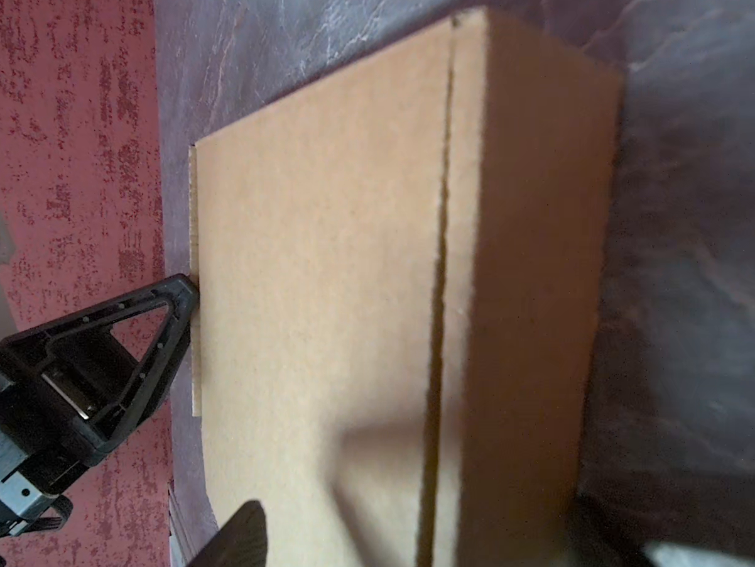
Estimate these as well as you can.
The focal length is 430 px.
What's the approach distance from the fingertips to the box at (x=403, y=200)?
The axial distance from the jaws to the box at (x=403, y=200) is 0.014 meters.

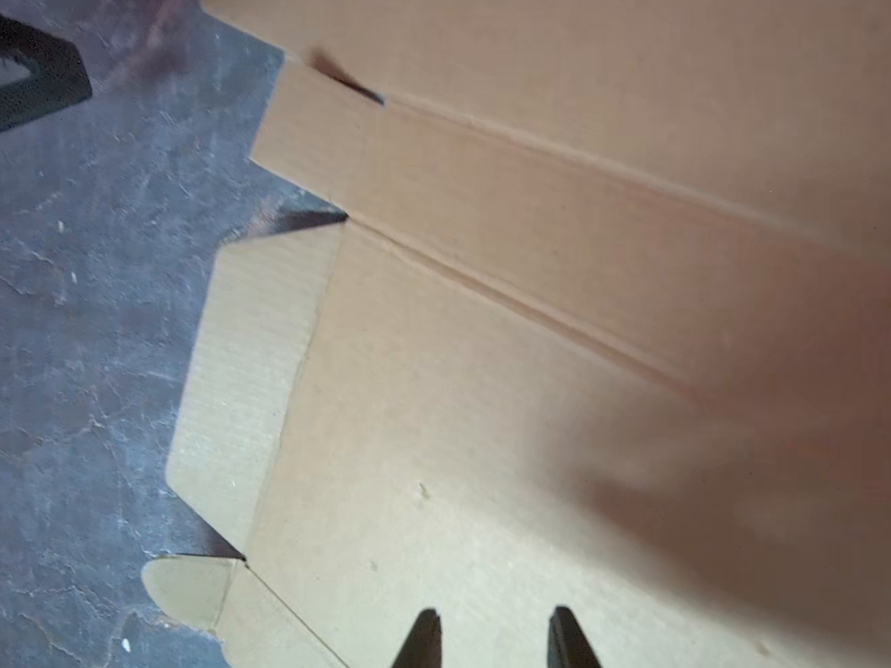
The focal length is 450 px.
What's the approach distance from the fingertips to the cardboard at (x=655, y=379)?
The axial distance from the jaws to the cardboard at (x=655, y=379) is 0.049 meters.

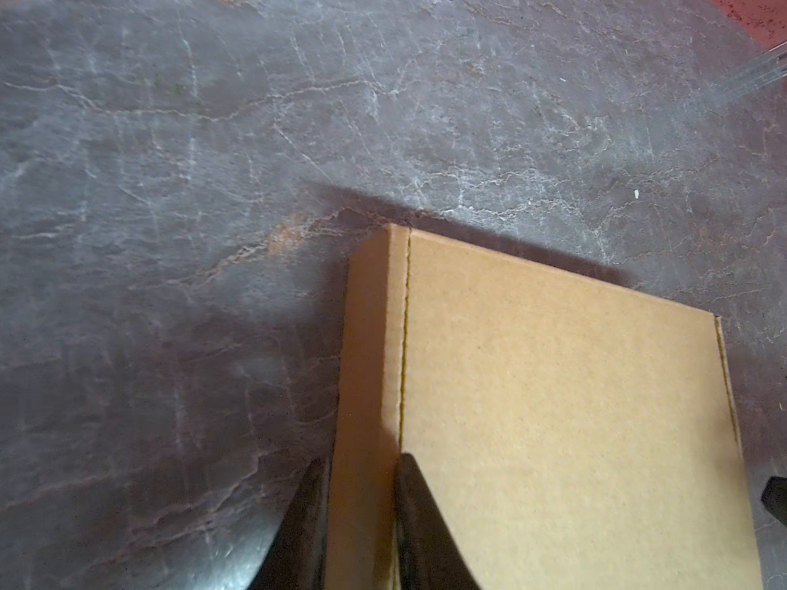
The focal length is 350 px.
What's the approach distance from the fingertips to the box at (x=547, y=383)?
The axial distance from the jaws to the box at (x=547, y=383) is 0.034 meters.

